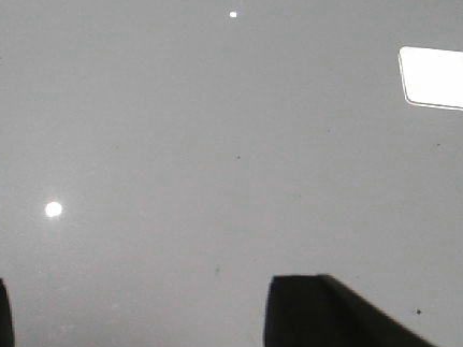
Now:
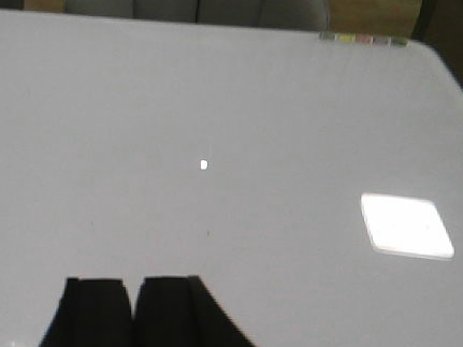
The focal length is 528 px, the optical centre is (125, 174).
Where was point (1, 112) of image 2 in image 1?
[13, 13]
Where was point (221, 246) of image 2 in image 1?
[250, 169]
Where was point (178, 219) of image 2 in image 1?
[205, 139]
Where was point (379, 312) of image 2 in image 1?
[410, 239]
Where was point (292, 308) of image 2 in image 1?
[320, 237]
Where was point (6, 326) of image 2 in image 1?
[37, 258]
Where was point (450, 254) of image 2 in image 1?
out of view
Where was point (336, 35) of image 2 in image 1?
out of view
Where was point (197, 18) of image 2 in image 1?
out of view
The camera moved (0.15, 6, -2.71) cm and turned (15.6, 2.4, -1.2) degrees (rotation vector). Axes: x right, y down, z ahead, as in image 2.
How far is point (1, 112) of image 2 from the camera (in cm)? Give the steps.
Match in image 1: (13, 13)
Lens distortion: small
Without the rotation = (13, 13) rotated by (-15.6, -2.4, 1.2) degrees = (-3, 158)
Parallax in y = 158 - 112 = 46 px
Pixels from centre = 158 - 174 = -16 px
Depth = (focal length · move down - pixels from centre · move ahead) / parallax = (528 · 6 - (-16) · (-2.71)) / 46 = (3168 - 43.36) / 46 = 3124.64 / 46 = 67.9 cm
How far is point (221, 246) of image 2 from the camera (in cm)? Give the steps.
Match in image 1: (250, 169)
Lens distortion: small
Without the rotation = (250, 169) rotated by (-15.6, -2.4, 1.2) degrees = (229, 318)
Parallax in y = 318 - 246 = 72 px
Pixels from centre = 318 - 174 = 144 px
Depth = (focal length · move down - pixels from centre · move ahead) / parallax = (528 · 6 - 144 · (-2.71)) / 72 = (3168 - (-390.24)) / 72 = 3558.24 / 72 = 49.4 cm
